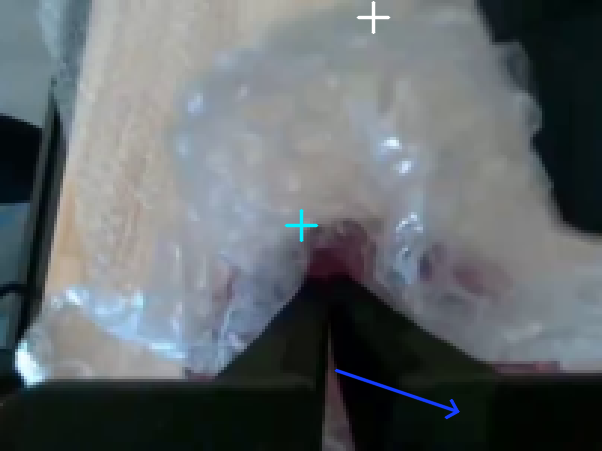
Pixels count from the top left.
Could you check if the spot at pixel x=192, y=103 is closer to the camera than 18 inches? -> yep
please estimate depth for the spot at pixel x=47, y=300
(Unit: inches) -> 8.9 inches
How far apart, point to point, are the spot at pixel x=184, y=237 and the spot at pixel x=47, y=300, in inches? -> 3.5 inches
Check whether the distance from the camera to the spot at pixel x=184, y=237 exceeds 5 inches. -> yep
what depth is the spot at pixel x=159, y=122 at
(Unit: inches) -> 9.2 inches
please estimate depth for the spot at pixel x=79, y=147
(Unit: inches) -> 9.4 inches
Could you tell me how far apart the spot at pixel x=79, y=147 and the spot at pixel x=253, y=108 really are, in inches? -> 4.3 inches
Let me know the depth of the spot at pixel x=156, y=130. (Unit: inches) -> 9.1 inches
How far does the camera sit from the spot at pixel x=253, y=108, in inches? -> 8.8 inches
